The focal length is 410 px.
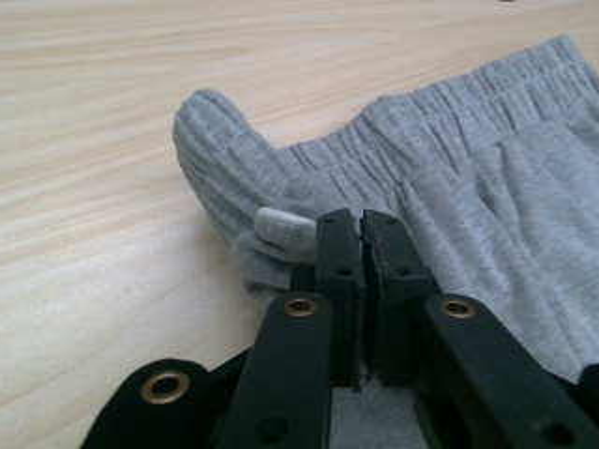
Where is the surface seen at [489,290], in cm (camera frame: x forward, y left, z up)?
(16.2, -7.8, -2.7)

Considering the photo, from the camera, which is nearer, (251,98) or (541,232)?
(541,232)

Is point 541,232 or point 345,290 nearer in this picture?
point 345,290

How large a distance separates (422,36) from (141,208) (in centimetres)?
19.9

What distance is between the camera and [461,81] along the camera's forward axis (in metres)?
0.213

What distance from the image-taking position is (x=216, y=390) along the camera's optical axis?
0.207 feet

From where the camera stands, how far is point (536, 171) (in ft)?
0.647

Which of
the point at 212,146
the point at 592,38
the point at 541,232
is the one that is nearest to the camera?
the point at 212,146

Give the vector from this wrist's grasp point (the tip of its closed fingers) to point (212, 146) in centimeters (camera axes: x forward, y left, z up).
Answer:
(2.3, 4.5, 3.3)

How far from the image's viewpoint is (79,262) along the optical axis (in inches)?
6.21

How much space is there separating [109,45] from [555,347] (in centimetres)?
24.7

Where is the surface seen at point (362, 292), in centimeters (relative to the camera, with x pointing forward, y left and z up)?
(8.3, -1.3, -1.4)

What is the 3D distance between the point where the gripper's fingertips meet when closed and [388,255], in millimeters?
24

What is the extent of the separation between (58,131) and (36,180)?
26 mm

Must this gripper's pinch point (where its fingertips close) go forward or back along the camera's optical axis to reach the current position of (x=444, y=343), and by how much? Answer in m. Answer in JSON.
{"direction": "back", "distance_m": 0.048}

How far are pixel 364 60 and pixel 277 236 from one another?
6.30 inches

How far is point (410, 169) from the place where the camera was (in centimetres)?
18.7

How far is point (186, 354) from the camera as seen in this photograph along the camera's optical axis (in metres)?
0.148

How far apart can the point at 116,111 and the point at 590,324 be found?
232 millimetres

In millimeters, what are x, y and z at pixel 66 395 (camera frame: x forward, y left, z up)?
(137, 76, -56)

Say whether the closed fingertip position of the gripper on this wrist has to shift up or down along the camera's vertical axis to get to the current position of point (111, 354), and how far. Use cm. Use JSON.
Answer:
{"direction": "down", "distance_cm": 3.8}

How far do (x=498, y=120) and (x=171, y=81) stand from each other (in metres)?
0.171

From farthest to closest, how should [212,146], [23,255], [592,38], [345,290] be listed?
1. [592,38]
2. [23,255]
3. [212,146]
4. [345,290]

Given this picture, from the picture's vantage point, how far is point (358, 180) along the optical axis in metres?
0.185

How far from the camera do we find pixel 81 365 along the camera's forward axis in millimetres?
142

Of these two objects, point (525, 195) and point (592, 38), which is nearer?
point (525, 195)

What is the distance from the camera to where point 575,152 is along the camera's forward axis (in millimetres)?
209
